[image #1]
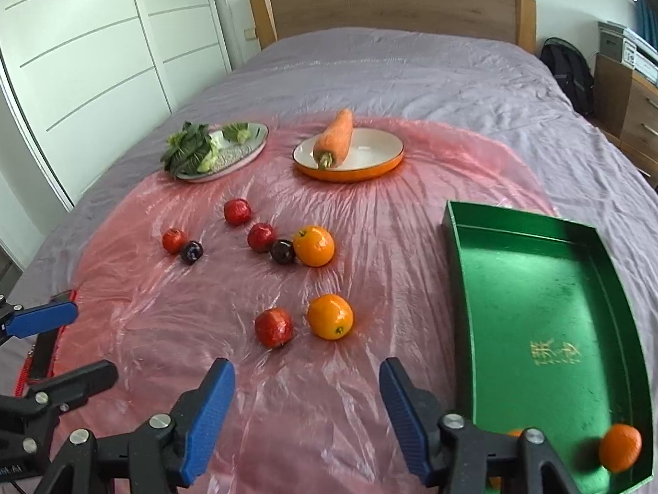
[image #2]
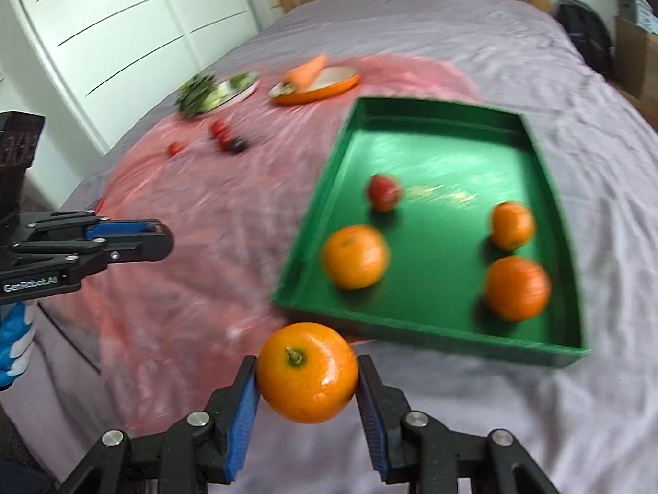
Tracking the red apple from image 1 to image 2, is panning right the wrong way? No
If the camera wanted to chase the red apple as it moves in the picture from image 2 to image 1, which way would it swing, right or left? Left
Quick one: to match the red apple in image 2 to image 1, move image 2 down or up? Down
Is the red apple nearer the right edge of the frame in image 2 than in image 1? Yes
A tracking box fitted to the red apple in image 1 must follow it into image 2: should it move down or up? Up
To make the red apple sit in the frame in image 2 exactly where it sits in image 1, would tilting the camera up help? Yes
